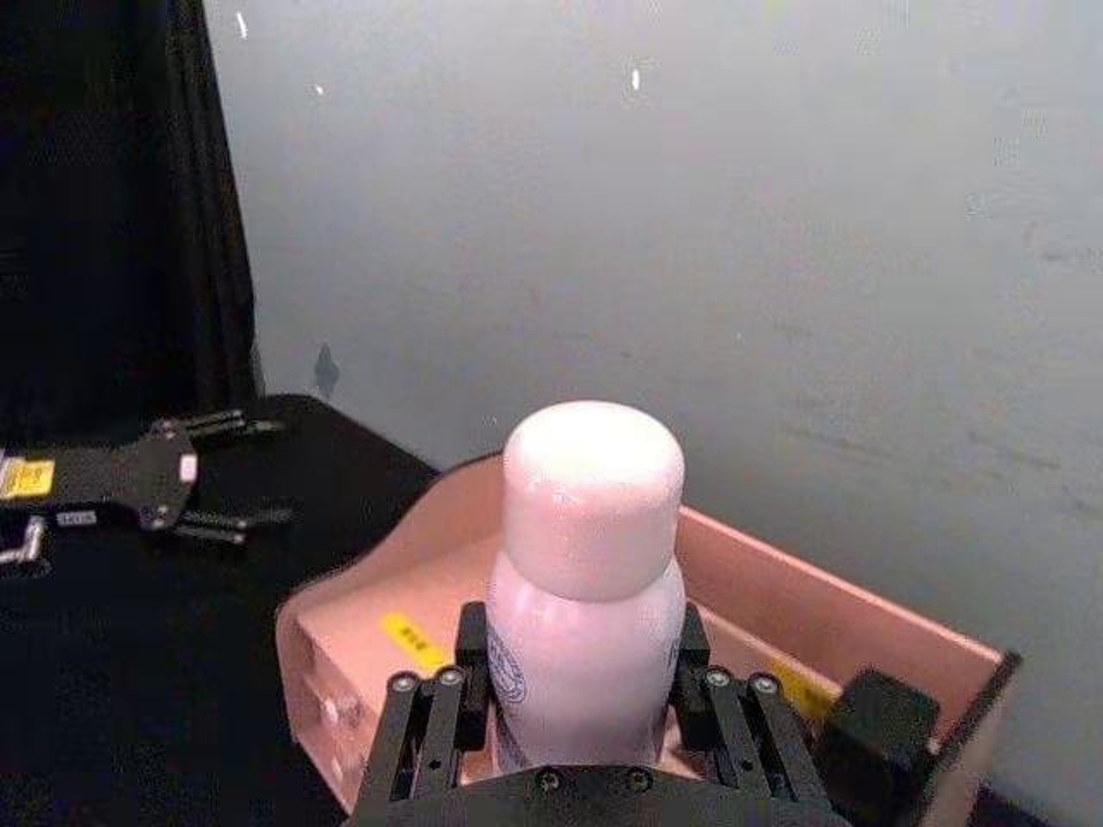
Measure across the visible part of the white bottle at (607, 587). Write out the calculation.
True size: about 3.8 cm
Edges: (490, 587), (683, 587)
Apparent size = 683 - 490 = 193 px
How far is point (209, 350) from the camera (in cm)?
99.6
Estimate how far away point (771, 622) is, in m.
0.338
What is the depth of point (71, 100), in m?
0.824
